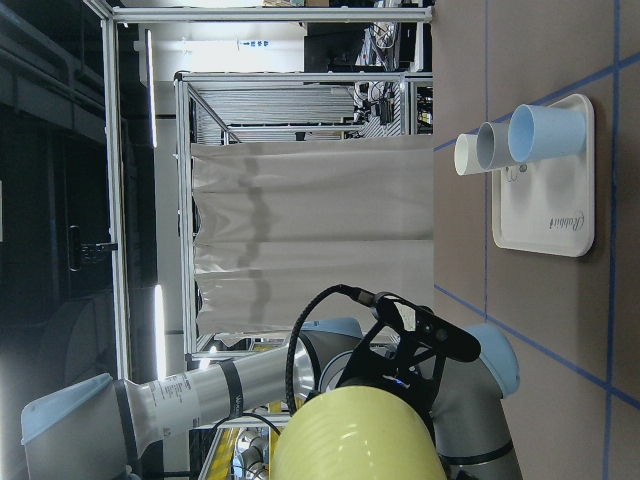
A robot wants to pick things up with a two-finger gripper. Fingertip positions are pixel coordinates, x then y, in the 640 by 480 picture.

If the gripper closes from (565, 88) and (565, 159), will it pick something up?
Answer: No

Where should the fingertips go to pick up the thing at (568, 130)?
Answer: [[541, 101], [542, 166]]

